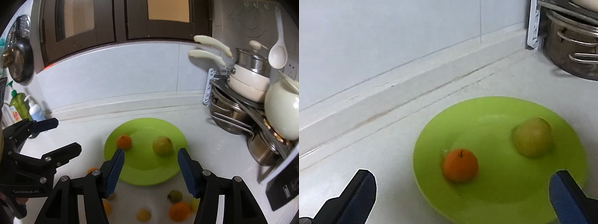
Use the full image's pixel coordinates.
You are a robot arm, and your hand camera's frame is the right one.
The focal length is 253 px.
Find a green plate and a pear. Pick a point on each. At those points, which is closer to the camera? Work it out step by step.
Green plate: at (506, 208), depth ≈ 25.6 cm
Pear: at (532, 137), depth ≈ 29.4 cm
Depths: 25.6 < 29.4
Closer: green plate
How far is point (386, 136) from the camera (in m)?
0.361
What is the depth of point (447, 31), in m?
0.421
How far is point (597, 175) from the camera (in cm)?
28.9
